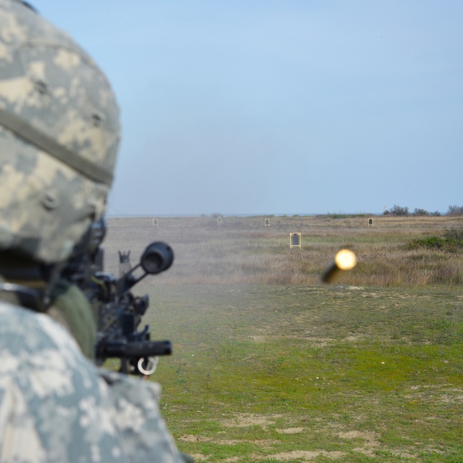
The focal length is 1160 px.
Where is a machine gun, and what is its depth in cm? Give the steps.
Location: (120, 303)
Edges: (99, 221), (139, 374)
Span in the image = √((139 - 99)² + (374 - 221)²) = 158 px
Real span ≈ 20.0 cm
Distance from the camera = focal length × real span / span in the image = 1160 × 20.0 / 158 = 146.8 cm
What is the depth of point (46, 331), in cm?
82.4
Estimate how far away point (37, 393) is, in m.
0.808
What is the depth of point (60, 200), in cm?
93.3
